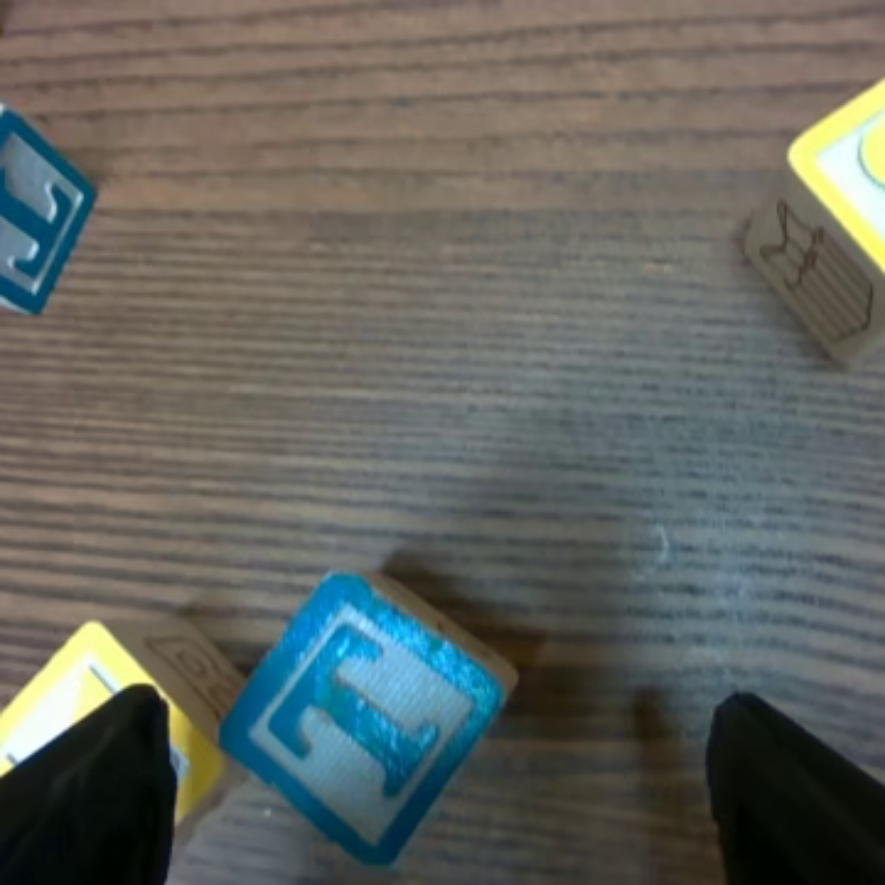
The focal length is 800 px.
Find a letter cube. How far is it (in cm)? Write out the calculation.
Position in the image: (377, 692)
Endpoints: (274, 647), (450, 773)
Size in the image = sqrt((450 - 274)^2 + (773 - 647)^2) = 216 px
True size ≈ 2.8 cm
Depth = focal length * true size / size in the image = 800 * 2.8 / 216 = 10.4 cm
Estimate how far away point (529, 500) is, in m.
0.136
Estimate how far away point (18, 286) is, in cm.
14.8
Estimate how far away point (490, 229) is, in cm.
14.7
